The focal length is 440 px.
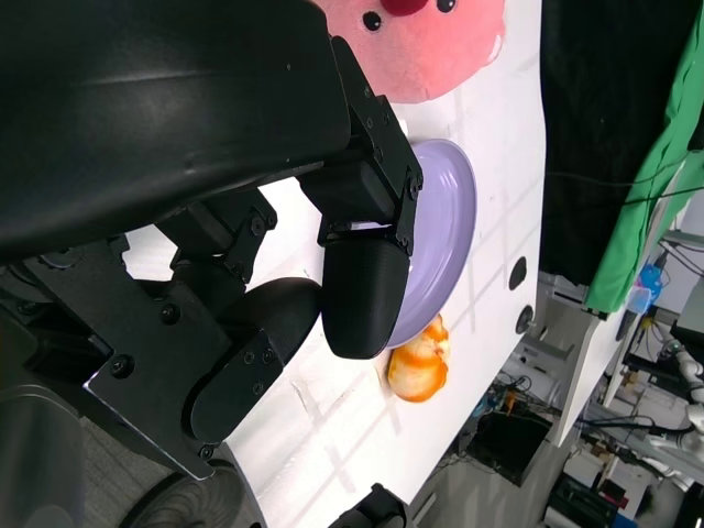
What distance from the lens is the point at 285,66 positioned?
0.258 feet

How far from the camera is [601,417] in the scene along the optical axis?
2.403 metres

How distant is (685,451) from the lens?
203.7cm

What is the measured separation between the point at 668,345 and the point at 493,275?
2.035m

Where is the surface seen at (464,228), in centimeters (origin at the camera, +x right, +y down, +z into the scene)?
(11.5, -3.9, 47.2)

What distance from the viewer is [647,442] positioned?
2.195 m

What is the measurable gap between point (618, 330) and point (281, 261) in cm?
151.0

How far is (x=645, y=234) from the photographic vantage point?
918 mm

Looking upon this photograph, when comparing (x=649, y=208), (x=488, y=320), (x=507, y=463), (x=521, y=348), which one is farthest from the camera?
(x=507, y=463)

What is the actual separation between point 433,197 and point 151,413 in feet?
1.244

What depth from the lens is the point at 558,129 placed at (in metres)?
0.844

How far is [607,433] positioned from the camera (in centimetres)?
242.6

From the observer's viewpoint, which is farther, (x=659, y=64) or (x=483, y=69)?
(x=659, y=64)

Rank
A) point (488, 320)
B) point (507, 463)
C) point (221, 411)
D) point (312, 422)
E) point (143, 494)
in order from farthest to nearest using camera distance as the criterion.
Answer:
point (507, 463) > point (143, 494) > point (488, 320) > point (312, 422) > point (221, 411)

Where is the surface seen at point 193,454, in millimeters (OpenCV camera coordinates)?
(-35, 40, 91)

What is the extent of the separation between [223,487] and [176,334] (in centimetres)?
154.5

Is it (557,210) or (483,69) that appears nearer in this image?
(483,69)

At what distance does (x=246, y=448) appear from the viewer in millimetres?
355

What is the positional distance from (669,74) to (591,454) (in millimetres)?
6564

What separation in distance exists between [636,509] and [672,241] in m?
5.596

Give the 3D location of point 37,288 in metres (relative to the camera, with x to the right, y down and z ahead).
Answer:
(-0.051, 0.004, 0.069)

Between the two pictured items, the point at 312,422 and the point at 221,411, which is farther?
the point at 312,422

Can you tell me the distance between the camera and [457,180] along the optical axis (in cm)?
43.9
